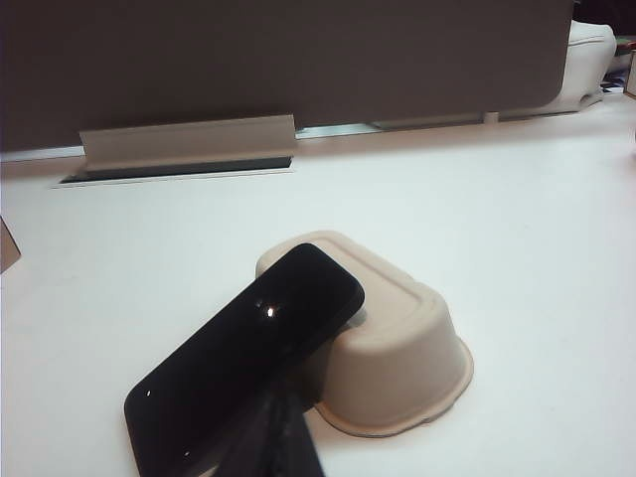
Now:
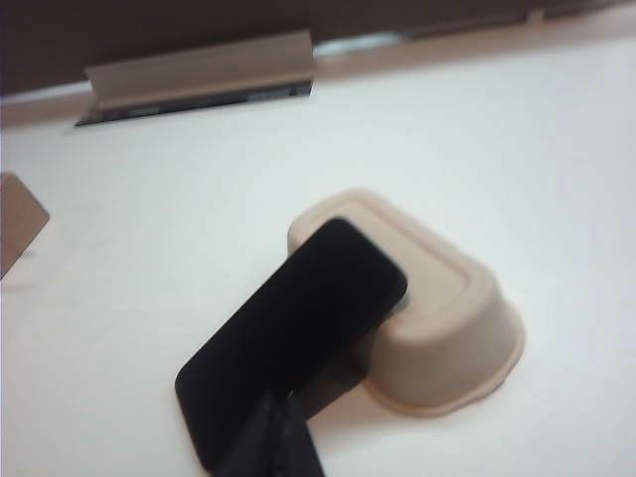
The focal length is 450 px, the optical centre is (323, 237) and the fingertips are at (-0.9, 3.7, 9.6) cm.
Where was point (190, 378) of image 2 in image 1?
[142, 396]
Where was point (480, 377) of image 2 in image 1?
[429, 398]
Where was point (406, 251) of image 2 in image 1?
[366, 279]
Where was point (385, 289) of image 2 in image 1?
[344, 298]
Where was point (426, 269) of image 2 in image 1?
[383, 293]
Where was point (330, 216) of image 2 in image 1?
[298, 244]
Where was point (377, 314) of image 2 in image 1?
[335, 322]
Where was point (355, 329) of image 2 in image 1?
[312, 337]
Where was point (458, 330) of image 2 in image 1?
[410, 341]
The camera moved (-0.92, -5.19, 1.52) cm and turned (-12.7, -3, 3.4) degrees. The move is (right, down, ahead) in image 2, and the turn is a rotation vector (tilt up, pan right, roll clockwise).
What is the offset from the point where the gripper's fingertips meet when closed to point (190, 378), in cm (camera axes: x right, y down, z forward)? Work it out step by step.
Match in image 1: (142, 396)
Lens distortion: small
Without the rotation = (142, 396) rotated by (12.7, 3, -3.4) degrees = (184, 297)
Parallax in y = 297 - 378 = -81 px
Pixels from centre = 297 - 237 = 60 px
Depth = (focal length * move down - pixels from centre * move ahead) / parallax = (450 * (-5.19) - 60 * 1.52) / (-81) = (-2335.5 - 91.2) / (-81) = -2426.7 / (-81) = 30.0 cm
Right of the camera = (x - centre x) * depth / focal length = (190 - 323) * 30.0 / 450 = -8.9 cm
Down from the camera = (y - centre y) * depth / focal length = (378 - 237) * 30.0 / 450 = 9.4 cm
Offset = (right, down, depth) - fingertips = (-8.9, 9.4, 30.0) - (-0.9, 3.7, 9.6) = (-8.0, 5.7, 20.4) cm
If I closed now, would that point be between the fingertips? no
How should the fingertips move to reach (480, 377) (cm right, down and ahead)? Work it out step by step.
Match in image 1: (429, 398)
Lens distortion: small
Without the rotation = (429, 398) rotated by (12.7, 3, -3.4) degrees = (454, 287)
Parallax in y = 287 - 377 = -90 px
Pixels from centre = 287 - 237 = 50 px
Depth = (focal length * move down - pixels from centre * move ahead) / parallax = (450 * (-5.19) - 50 * 1.52) / (-90) = (-2335.5 - 76) / (-90) = -2411.5 / (-90) = 26.8 cm
Right of the camera = (x - centre x) * depth / focal length = (480 - 323) * 26.8 / 450 = 9.4 cm
Down from the camera = (y - centre y) * depth / focal length = (377 - 237) * 26.8 / 450 = 8.3 cm
Offset = (right, down, depth) - fingertips = (9.4, 8.3, 26.8) - (-0.9, 3.7, 9.6) = (10.3, 4.6, 17.2) cm
If I closed now, would that point be between the fingertips? no
